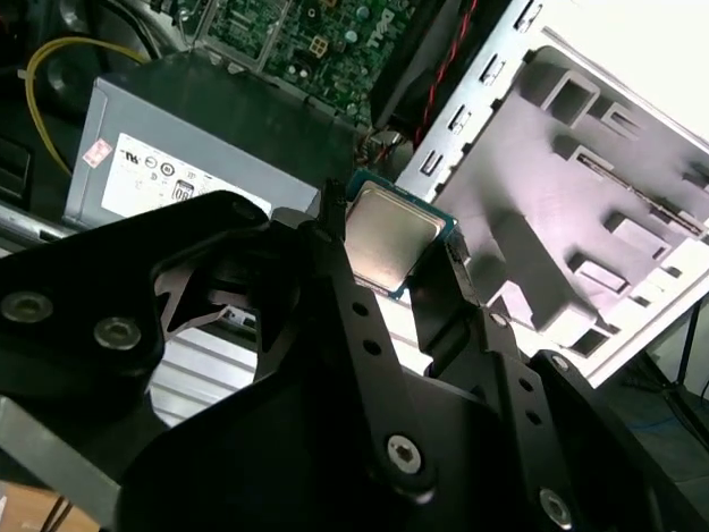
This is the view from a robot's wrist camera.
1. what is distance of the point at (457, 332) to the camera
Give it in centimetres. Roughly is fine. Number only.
13
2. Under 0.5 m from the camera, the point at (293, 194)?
yes
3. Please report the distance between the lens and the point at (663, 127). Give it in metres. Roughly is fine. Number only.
0.35
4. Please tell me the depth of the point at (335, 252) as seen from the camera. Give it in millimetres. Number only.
108
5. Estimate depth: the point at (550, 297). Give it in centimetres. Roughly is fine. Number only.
29
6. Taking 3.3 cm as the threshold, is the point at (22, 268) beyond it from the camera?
yes
